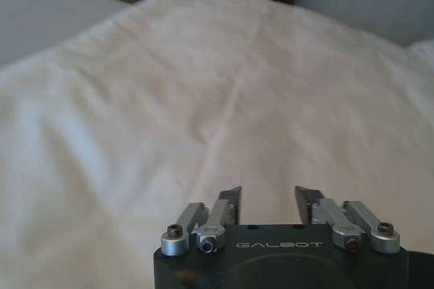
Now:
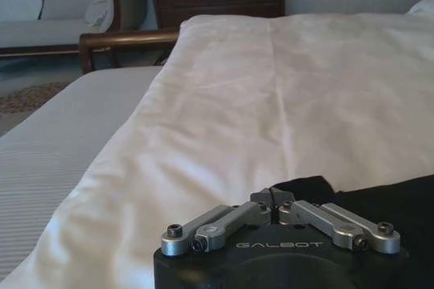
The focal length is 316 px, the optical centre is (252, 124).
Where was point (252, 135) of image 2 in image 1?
[179, 123]
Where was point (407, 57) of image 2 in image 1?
[392, 93]
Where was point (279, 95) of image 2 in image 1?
[236, 85]
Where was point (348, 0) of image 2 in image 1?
[359, 15]
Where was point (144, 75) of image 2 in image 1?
[117, 11]
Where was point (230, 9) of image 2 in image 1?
out of view
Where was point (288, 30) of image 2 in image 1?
[284, 19]
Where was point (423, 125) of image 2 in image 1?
[378, 177]
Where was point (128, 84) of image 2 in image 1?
[94, 14]
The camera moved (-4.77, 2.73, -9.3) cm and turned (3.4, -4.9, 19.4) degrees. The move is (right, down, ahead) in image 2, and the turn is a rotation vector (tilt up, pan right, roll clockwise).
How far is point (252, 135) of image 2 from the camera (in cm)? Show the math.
Same point in image 1: (179, 123)
Lens distortion: small
With the camera's turn undone = (179, 123) rotated by (-3.4, 4.9, -19.4) degrees = (213, 161)
Disparity in x = 213 - 252 = -39 px
Pixels from centre = 213 - 252 = -39 px
Depth = (focal length * move right - pixels from centre * move ahead) / disparity = (316 * (-4.77) - (-39) * (-9.3)) / (-39) = (-1507.32 - 362.7) / (-39) = -1870.02 / (-39) = 47.9 cm
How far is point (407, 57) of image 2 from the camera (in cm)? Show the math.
Same point in image 1: (392, 93)
Lens distortion: small
With the camera's turn undone = (392, 93) rotated by (-3.4, 4.9, -19.4) degrees = (408, 60)
Disparity in y = 60 - 57 = 3 px, too small to triangulate
Depth ≈ 77.3 cm
